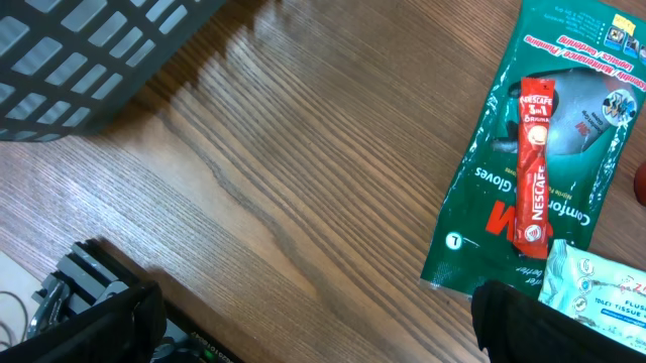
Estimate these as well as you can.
**Next target the packet at 577,41: what gripper-frame move gets the fingertips there (centimetres)? Round it. Format: JSON Positive means left and down and forward.**
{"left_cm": -22, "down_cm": -6, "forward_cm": 24}

**how much further does the gripper need to advance to be level with the red coffee stick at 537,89
Answer in centimetres. Round it. Format: JSON**
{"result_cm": 22}

**how far r the fingers from the pale tissue pack
Answer in centimetres. Round it. Format: JSON**
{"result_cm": 28}

**For the tool to point directly at the red coffee stick, does it move up or down in the camera picture? Format: JSON**
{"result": "up"}

**L/R offset to the red coffee stick from the tips (centimetres)? Round it. Format: JSON Count left as positive.**
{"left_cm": -19}

